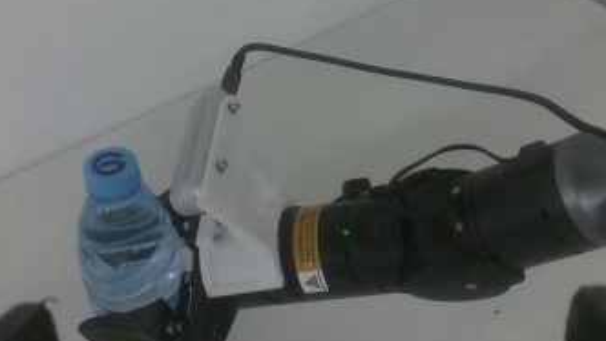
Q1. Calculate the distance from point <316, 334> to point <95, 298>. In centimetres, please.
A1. approx 16.2 cm

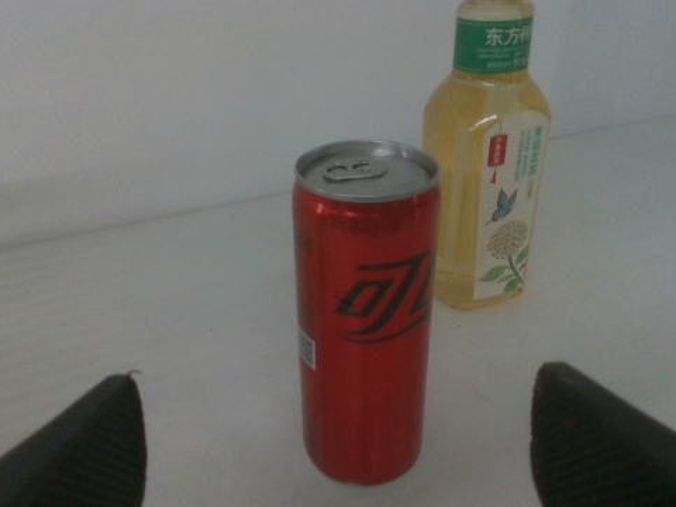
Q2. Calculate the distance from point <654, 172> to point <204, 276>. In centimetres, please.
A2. approx 40.6 cm

